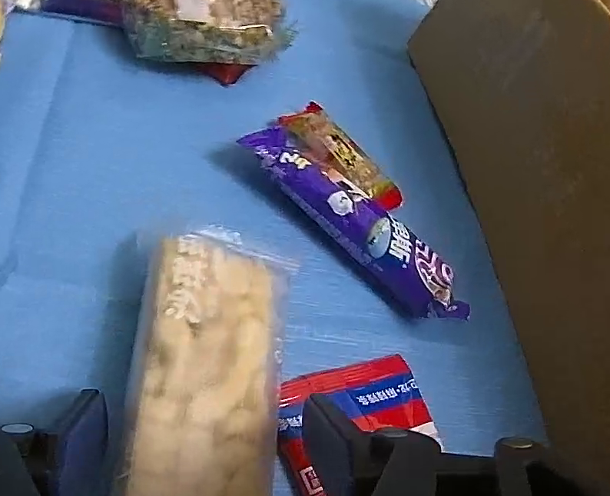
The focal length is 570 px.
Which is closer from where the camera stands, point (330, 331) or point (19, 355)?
point (19, 355)

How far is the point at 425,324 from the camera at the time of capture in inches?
9.66

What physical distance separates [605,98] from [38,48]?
0.898ft

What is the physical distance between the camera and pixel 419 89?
0.370 m

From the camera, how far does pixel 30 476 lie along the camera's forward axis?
78mm

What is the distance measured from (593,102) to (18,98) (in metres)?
0.265

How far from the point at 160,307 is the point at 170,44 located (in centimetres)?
15.2

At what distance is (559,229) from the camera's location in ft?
0.831

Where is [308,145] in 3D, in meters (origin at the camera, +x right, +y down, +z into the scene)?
(0.002, -0.048, 0.267)

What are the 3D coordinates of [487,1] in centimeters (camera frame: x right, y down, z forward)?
(11.6, -14.9, 31.4)

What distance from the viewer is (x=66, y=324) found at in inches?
6.89

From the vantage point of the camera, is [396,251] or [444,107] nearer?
[396,251]

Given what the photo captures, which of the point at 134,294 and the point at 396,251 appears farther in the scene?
the point at 396,251

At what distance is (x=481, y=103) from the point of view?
0.316m

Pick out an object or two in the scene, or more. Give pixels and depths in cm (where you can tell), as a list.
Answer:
- pale clear-wrapped rice bar [201,384]
- blue cloth [9,231]: 18.7 cm

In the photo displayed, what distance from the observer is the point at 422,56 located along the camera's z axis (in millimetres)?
378

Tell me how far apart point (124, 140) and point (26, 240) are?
7.0 centimetres

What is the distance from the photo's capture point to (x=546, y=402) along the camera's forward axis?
0.246 meters
